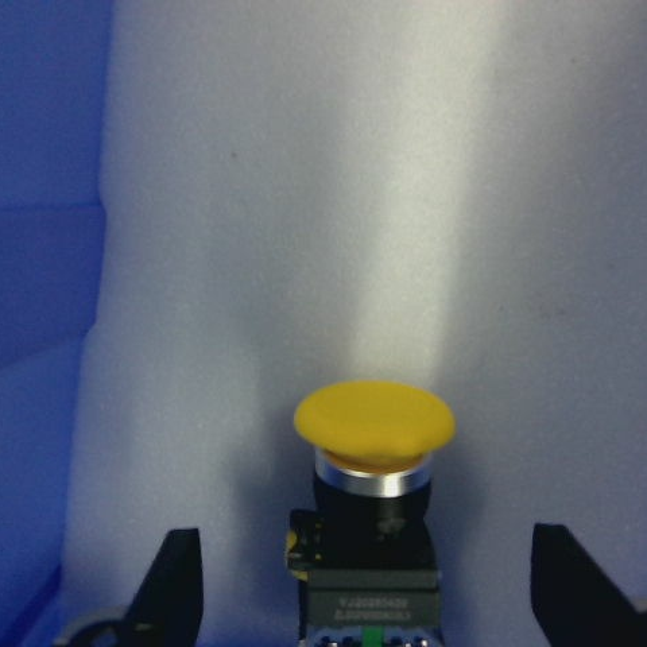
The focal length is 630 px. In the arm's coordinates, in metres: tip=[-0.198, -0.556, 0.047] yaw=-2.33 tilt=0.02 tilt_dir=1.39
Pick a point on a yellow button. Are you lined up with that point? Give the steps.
Yellow button: at (379, 425)
Spot straight below the gripper: (364, 549)
Gap right in the picture ≈ 0.003 m
Gap up in the picture ≈ 0.035 m
Picture right, in the arm's axes = (cos(yaw), sin(yaw)) = (cos(-2.33), sin(-2.33)) = (-0.688, -0.725)
Picture up, in the arm's axes = (-sin(yaw), cos(yaw)) = (0.725, -0.688)
Move = gap right * picture right + gap up * picture up = 0.003 * (-0.688, -0.725) + 0.035 * (0.725, -0.688) = (0.023, -0.026) m
Target = tip + move = (-0.198, -0.556) + (0.023, -0.026) = (-0.175, -0.582) m
Length of the move = sqrt(0.023^2 + (-0.026)^2) = 0.035 m
Lined up (within 0.02 m)? 0.035 >= 0.02, so no
